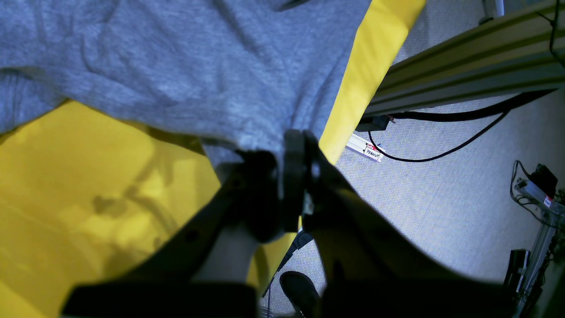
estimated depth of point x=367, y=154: 109cm
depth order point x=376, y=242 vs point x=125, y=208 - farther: point x=125, y=208
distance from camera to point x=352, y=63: 25cm
